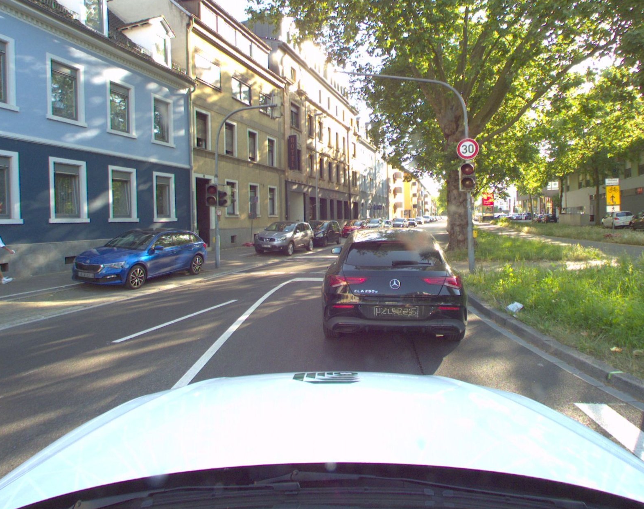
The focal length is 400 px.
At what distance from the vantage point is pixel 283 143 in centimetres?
2823

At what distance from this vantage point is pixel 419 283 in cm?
438

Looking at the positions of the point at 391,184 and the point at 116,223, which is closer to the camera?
the point at 116,223

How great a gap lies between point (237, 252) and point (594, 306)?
16.5 metres

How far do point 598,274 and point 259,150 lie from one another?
2129 centimetres

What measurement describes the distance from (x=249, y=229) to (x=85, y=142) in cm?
1127

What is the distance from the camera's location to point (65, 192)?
542 inches

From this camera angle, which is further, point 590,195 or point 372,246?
point 590,195

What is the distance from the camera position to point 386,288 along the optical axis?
447 cm

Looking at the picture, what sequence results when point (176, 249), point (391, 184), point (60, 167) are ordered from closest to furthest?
point (176, 249)
point (60, 167)
point (391, 184)

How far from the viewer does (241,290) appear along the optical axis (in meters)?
9.56

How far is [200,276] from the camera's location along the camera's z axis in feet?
41.7

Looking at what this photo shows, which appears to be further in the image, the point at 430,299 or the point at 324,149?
the point at 324,149

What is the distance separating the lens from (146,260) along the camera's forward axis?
10.8 metres

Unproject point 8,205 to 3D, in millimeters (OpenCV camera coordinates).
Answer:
(-9279, -1446, 11588)

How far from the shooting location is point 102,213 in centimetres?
1441

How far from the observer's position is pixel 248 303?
782 cm

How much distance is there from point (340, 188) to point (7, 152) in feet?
105

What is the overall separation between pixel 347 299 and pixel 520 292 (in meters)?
3.51

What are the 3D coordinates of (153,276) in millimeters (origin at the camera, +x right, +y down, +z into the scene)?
(-4706, 583, 11096)

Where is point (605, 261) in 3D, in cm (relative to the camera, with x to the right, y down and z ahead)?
(579, 13, 821)

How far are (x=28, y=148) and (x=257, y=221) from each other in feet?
46.0

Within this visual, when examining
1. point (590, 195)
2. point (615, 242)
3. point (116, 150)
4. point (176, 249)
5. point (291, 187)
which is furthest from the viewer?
point (590, 195)
